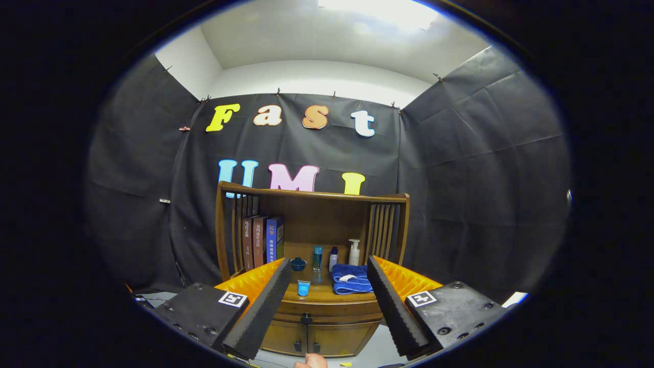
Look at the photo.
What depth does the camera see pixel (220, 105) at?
Looks like 106.7 cm.
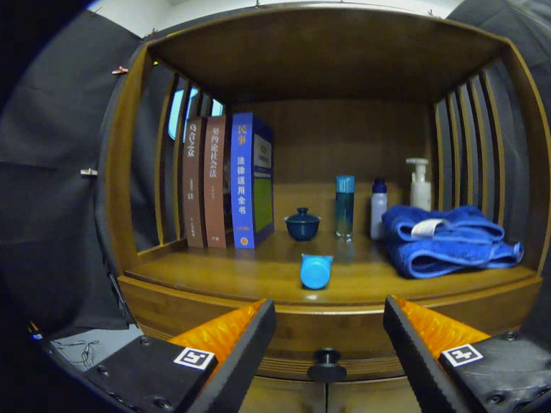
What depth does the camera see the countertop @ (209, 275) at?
Looks like 27.8 cm.
